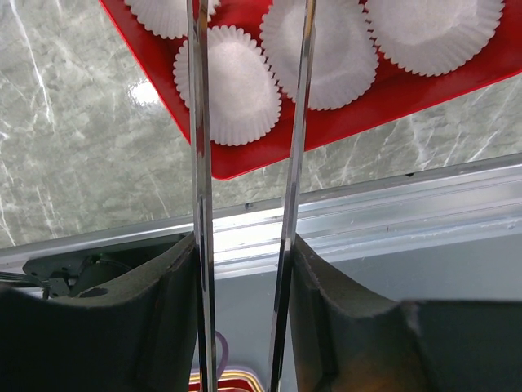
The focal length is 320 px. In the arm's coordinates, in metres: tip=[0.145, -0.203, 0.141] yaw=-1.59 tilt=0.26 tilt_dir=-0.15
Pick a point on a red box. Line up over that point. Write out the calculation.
Red box: pixel (400, 93)
Going straight down, the gripper lands at: (248, 134)
Gap right in the picture ≈ 0.099 m
Gap up in the picture ≈ 0.036 m
Picture right, in the arm's axes = (cos(yaw), sin(yaw)) = (cos(-1.59), sin(-1.59)) = (-0.019, -1.000)
Picture up, in the arm's axes = (-sin(yaw), cos(yaw)) = (1.000, -0.019)
Move = gap right × picture right + gap up × picture up = 0.099 × (-0.019, -1.000) + 0.036 × (1.000, -0.019) = (0.034, -0.100) m
Goal = tip + move = (0.145, -0.203) + (0.034, -0.100) = (0.179, -0.303) m
Distance to move = √(0.034² + (-0.100)²) = 0.106 m
Lined up already (within 0.02 m)? 0.106 ≥ 0.02, so no
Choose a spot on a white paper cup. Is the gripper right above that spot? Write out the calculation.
White paper cup: pixel (428, 37)
Going straight down, the gripper lands at: (248, 134)
Gap right in the picture ≈ 0.123 m
Gap up in the picture ≈ 0.065 m
Picture right, in the arm's axes = (cos(yaw), sin(yaw)) = (cos(-1.59), sin(-1.59)) = (-0.019, -1.000)
Picture up, in the arm's axes = (-sin(yaw), cos(yaw)) = (1.000, -0.019)
Move = gap right × picture right + gap up × picture up = 0.123 × (-0.019, -1.000) + 0.065 × (1.000, -0.019) = (0.063, -0.124) m
Goal = tip + move = (0.145, -0.203) + (0.063, -0.124) = (0.208, -0.327) m
Distance to move = √(0.063² + (-0.124)²) = 0.139 m
Lined up (within 0.02 m)? 0.139 ≥ 0.02, so no
